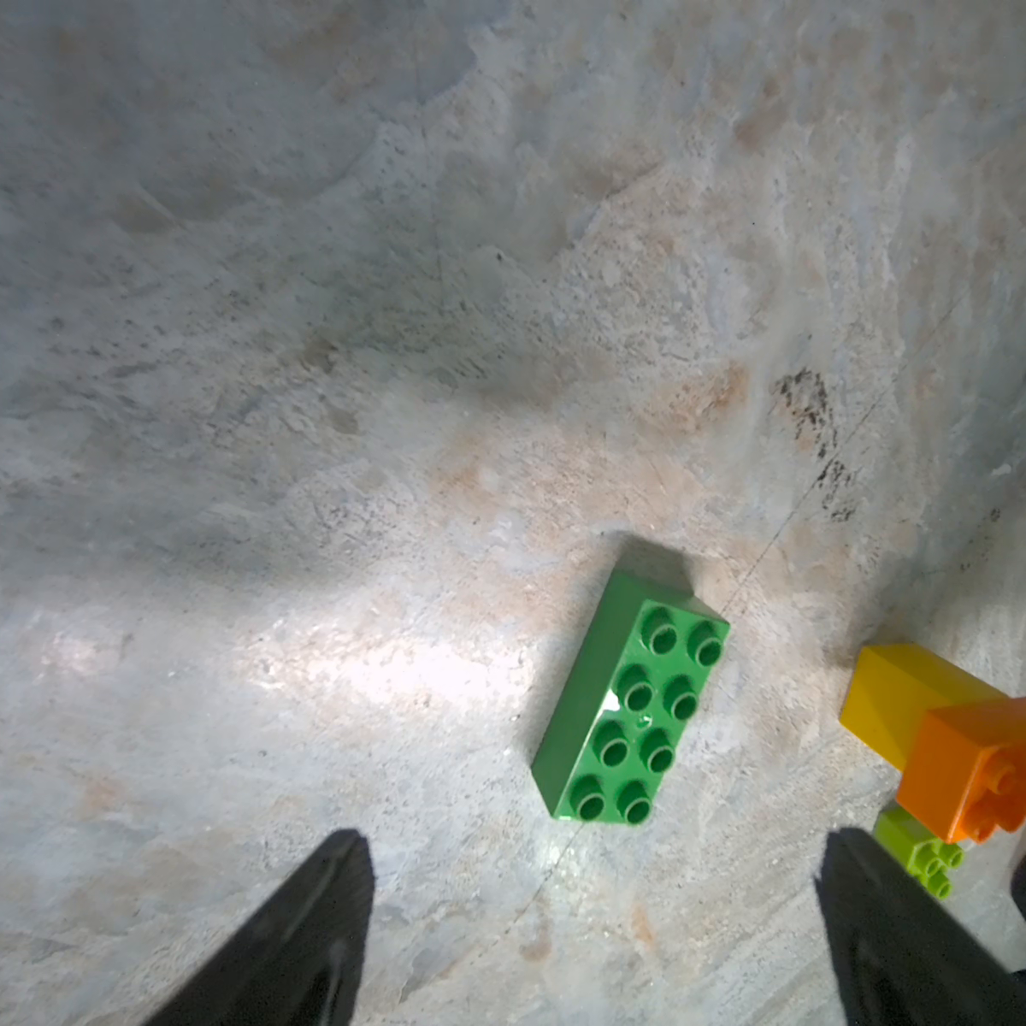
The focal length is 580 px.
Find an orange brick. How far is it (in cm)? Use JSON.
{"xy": [1008, 750], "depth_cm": 17.1}
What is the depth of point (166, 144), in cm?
10.1
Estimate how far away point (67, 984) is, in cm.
13.6
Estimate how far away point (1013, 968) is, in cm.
39.6
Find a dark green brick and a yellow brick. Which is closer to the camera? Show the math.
Dark green brick: at (654, 643), depth: about 15.3 cm
Yellow brick: at (905, 681), depth: about 20.5 cm
Depths: 15.3 < 20.5
Answer: dark green brick
